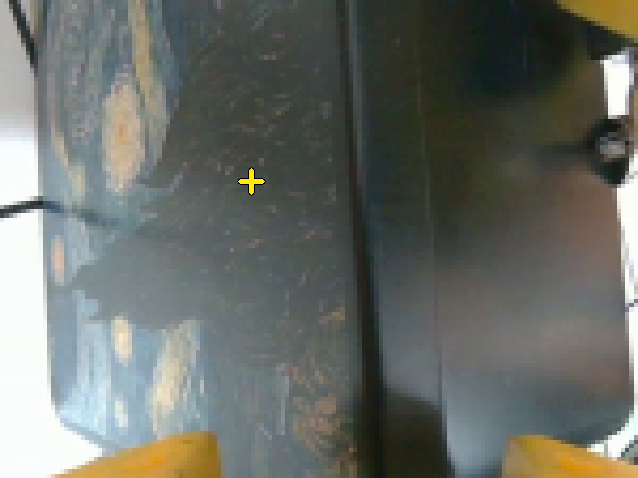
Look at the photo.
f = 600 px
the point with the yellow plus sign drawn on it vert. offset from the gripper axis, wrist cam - Up: 3.4 cm
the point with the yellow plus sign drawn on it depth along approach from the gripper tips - 3.3 cm
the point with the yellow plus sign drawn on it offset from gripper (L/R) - Left: 2.0 cm
